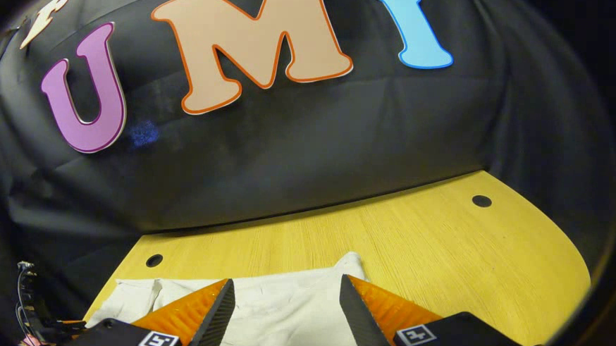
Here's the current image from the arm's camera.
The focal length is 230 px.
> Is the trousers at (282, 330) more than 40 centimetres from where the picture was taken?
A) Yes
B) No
B
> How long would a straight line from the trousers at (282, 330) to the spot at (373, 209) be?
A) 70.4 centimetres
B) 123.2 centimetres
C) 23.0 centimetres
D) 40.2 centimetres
D
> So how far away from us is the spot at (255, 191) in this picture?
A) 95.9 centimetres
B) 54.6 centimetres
B
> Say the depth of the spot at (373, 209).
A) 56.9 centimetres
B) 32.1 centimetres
A
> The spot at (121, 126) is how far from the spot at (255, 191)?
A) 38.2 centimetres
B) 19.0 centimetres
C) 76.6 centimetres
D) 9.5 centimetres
A
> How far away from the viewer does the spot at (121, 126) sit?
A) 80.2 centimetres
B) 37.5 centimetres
B
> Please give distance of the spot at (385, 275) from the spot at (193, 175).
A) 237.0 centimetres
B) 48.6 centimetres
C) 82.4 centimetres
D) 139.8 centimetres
B
